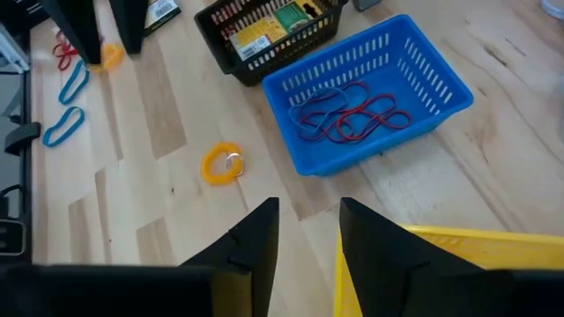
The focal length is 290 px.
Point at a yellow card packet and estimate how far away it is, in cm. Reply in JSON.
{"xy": [275, 19], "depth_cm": 37.1}
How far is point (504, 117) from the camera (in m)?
0.269
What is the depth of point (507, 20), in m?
0.303
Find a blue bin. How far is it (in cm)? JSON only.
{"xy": [370, 84], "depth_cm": 31.2}
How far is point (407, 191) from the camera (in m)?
0.267
